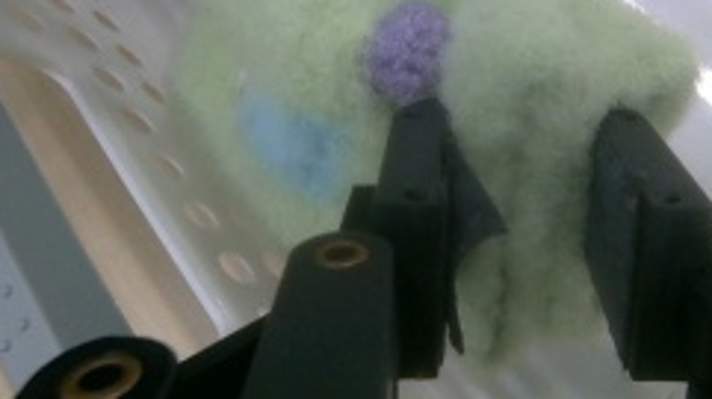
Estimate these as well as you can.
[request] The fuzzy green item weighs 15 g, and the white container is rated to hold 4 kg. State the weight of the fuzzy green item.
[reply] 15 g
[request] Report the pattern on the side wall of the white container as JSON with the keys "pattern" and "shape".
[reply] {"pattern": "rows of holes", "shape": "oval"}
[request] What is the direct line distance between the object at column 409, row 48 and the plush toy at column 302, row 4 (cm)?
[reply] roughly 1.8 cm
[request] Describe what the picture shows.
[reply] Two black gripper jaws are positioned around a soft, light green item with blue and purple patches, which rests in a white container with holes in its side.
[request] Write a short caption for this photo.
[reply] A black gripper reaches for a fuzzy, pale green object in a white basket.
